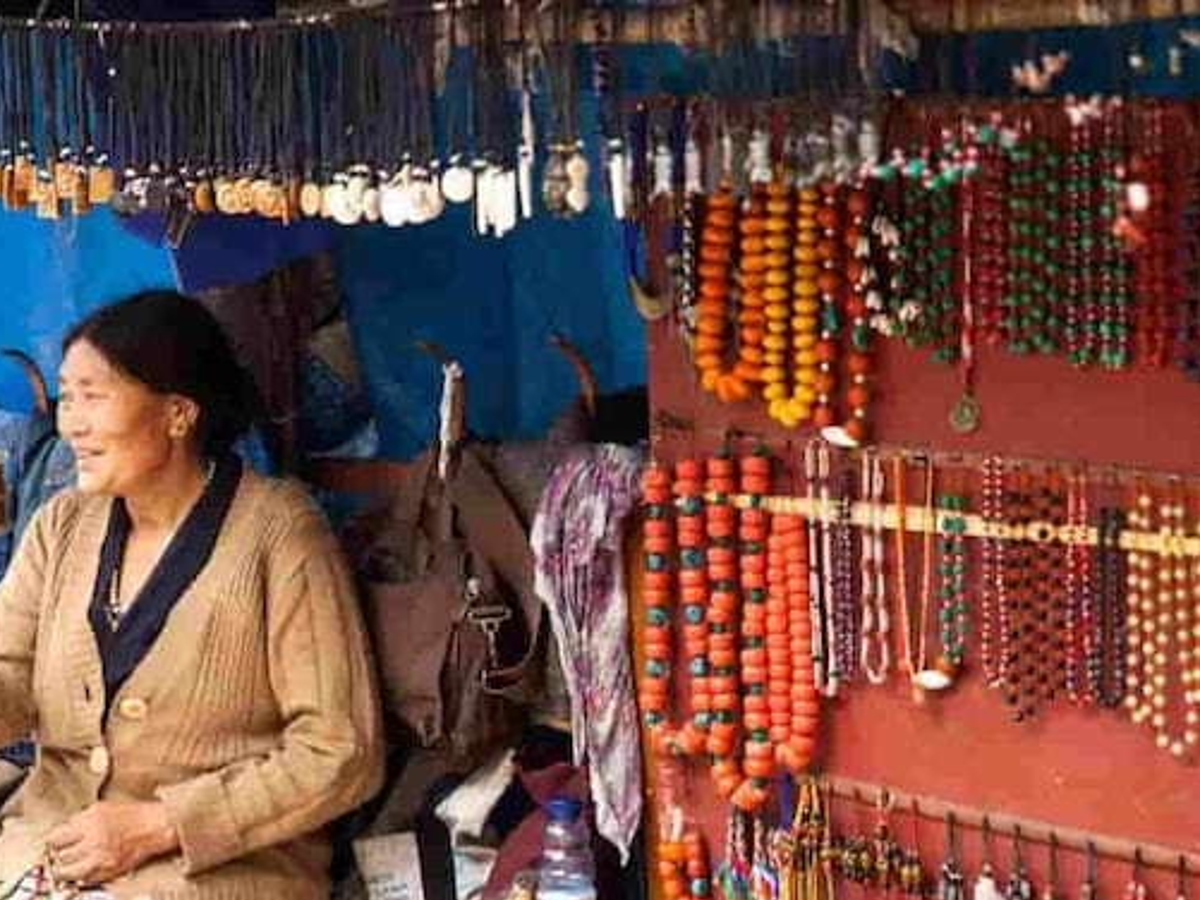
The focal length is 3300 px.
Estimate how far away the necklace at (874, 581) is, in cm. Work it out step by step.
Opposite edges: (876, 453), (874, 684)
Real size ≈ 32.3 cm
Size in pixels = √((876 − 874)² + (684 − 453)²) = 231 px
Depth = focal length × real size / size in pixels = 3300 × 32.3 / 231 = 461.4 cm
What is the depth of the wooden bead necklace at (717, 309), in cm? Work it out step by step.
Opposite edges: (714, 192), (727, 404)
Real size ≈ 30.4 cm
Size in pixels = √((727 − 714)² + (404 − 192)²) = 212 px
Depth = focal length × real size / size in pixels = 3300 × 30.4 / 212 = 473.2 cm
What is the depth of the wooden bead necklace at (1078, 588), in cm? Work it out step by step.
Opposite edges: (1079, 473), (1078, 705)
Real size ≈ 30.4 cm
Size in pixels = √((1079 − 1078)² + (705 − 473)²) = 232 px
Depth = focal length × real size / size in pixels = 3300 × 30.4 / 232 = 432.4 cm
